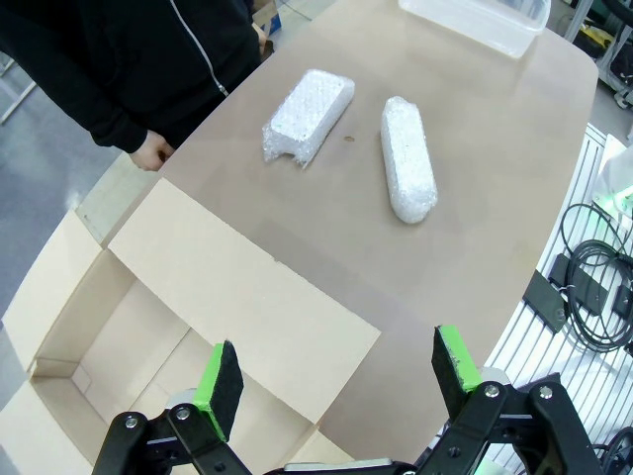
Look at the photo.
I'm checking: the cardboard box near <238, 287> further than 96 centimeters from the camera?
No.
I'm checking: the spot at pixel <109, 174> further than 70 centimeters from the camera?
Yes.
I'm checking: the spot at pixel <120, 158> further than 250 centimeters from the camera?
No.
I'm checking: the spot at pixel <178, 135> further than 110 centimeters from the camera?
No.
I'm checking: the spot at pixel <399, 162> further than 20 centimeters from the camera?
Yes.
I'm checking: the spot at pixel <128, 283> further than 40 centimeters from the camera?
Yes.
